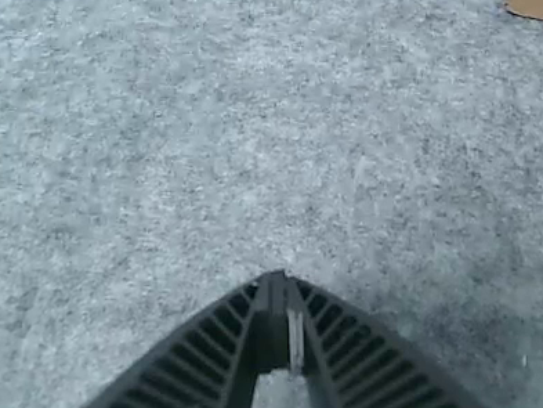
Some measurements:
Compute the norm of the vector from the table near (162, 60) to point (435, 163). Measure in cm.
roughly 10.6 centimetres
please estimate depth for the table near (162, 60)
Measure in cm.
roughly 23.1 centimetres
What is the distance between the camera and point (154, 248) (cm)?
roughly 19.6 centimetres
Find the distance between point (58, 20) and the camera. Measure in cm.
roughly 24.0 centimetres
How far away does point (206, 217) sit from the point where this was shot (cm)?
roughly 20.1 centimetres
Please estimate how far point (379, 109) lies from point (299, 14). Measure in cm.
roughly 5.4 centimetres
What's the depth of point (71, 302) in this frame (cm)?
roughly 18.9 centimetres
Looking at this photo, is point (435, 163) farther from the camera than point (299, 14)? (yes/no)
no
